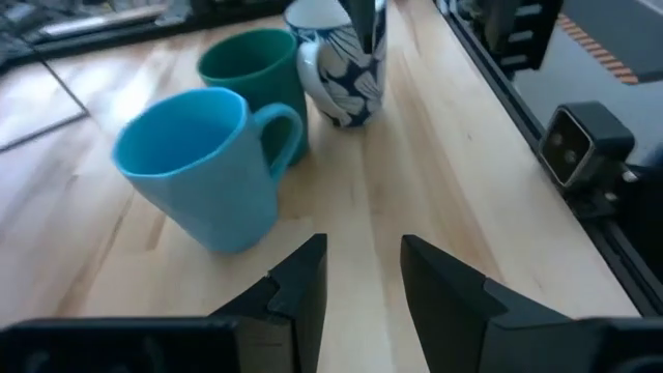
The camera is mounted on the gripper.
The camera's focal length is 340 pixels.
Query: Wider than 14 centimetres? I mean the matte light blue faceted mug seen at x=188, y=150. Reply YES or NO.
Result: NO
Query: What's the distance from my viewpoint to the matte light blue faceted mug seen at x=188, y=150, in cm? Round it.
Result: 26 centimetres
